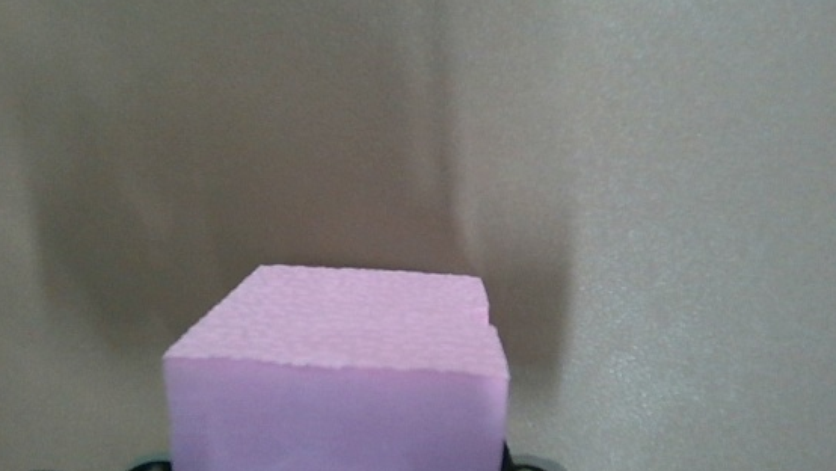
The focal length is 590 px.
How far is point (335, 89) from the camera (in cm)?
15.1
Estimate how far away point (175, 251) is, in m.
0.16
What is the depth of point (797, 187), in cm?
13.9
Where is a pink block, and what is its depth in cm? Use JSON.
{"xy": [337, 396], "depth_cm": 9.7}
